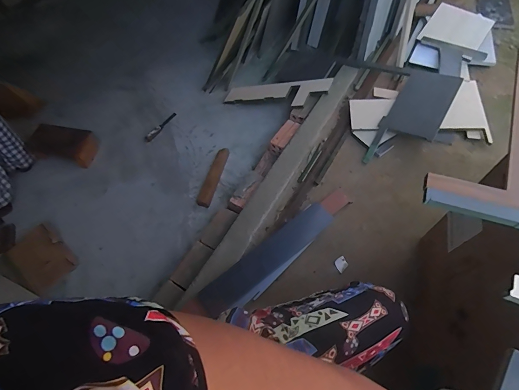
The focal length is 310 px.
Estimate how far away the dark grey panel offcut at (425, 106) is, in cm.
133.4
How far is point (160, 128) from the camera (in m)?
1.653
